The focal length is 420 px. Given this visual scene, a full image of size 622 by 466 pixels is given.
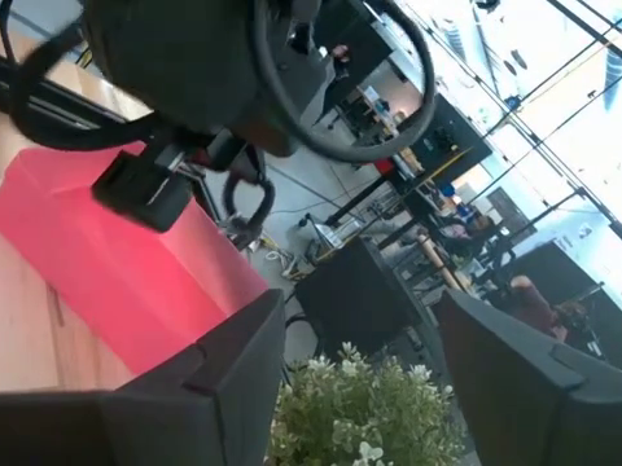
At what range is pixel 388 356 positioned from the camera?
287.8 cm

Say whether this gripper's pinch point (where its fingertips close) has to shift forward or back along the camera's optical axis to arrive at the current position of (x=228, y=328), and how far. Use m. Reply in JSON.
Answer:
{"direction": "back", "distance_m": 0.028}

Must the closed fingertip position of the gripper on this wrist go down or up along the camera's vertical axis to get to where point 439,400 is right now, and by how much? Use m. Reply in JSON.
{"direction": "down", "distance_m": 0.105}

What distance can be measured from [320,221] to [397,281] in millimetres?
1269

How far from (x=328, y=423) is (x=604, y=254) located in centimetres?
405.5

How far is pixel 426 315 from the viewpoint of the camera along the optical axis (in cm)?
271.7

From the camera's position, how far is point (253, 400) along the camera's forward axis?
0.074 meters

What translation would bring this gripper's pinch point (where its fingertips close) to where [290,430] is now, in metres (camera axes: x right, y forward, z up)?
(-0.028, 0.175, -0.115)

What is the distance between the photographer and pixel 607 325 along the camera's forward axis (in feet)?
10.913

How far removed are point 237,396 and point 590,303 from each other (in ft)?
13.408

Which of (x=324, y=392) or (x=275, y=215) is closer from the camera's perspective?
(x=324, y=392)

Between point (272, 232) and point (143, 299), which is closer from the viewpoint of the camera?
point (143, 299)

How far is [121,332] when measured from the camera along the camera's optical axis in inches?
14.48

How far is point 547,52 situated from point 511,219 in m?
1.569

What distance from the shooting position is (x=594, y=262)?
3.506 meters

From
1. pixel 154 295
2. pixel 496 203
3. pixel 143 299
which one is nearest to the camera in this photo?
pixel 143 299

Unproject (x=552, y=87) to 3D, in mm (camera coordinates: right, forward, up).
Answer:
(2186, 3707, 1318)

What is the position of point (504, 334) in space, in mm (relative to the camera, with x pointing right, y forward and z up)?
(36, 77, -19)

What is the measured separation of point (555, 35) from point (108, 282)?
4473 mm

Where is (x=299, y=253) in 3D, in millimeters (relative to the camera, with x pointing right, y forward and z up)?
(-77, 3064, -146)

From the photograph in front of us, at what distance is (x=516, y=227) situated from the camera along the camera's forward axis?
12.188 feet

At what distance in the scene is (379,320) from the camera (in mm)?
2391

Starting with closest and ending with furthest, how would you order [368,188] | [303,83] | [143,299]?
[303,83] → [143,299] → [368,188]

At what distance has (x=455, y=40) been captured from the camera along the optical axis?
4321mm

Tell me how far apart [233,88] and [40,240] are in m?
0.282

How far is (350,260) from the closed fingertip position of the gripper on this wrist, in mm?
2416

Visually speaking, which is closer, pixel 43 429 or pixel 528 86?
pixel 43 429
